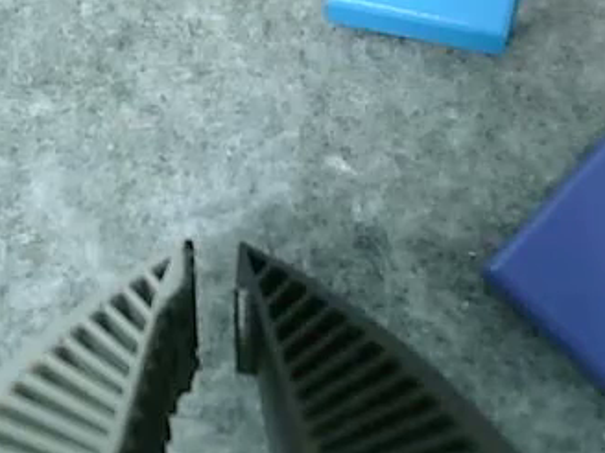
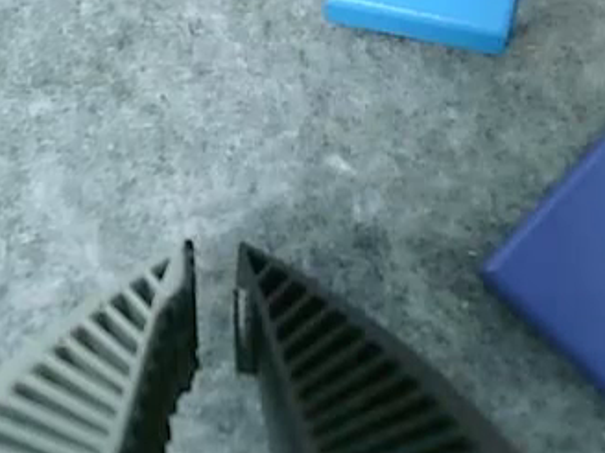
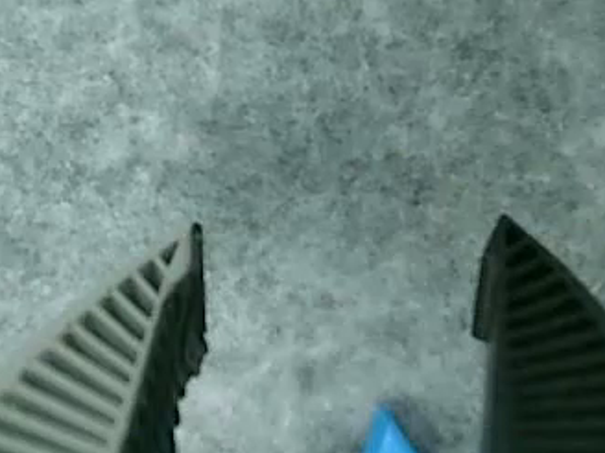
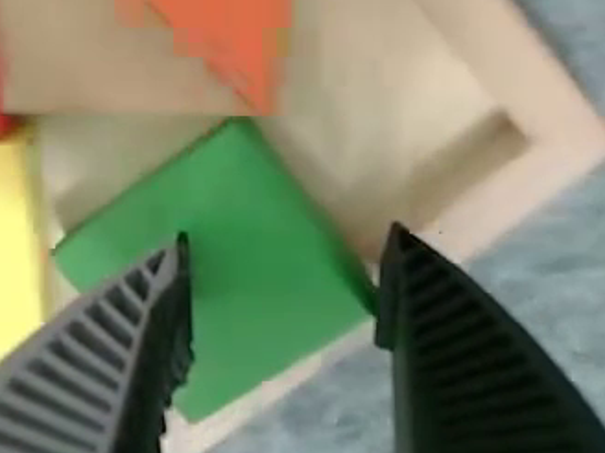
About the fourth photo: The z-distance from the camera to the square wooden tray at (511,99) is 10.6 centimetres.
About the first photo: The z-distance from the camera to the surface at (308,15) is 16.5 centimetres.
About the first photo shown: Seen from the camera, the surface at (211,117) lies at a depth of 16.3 centimetres.
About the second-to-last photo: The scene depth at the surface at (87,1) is 12.8 centimetres.
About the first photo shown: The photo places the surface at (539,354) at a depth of 16.0 centimetres.
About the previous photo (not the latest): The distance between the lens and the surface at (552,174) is 14.6 centimetres.
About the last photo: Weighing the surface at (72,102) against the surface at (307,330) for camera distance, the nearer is the surface at (72,102).
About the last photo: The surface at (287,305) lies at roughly 12.4 centimetres from the camera.
